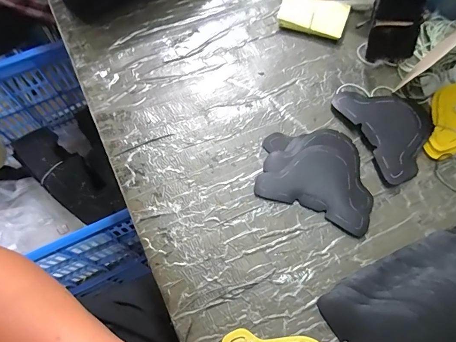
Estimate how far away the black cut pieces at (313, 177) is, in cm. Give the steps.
Opposite edges: (254, 193), (371, 194)
Actual span ≈ 14.2 cm
Apparent span = √((371 − 254)² + (194 − 193)²) = 117 px
Focal length ≈ 330 px
Distance = focal length × actual span ÷ apparent span = 330 × 14.2 ÷ 117 = 40.1 cm
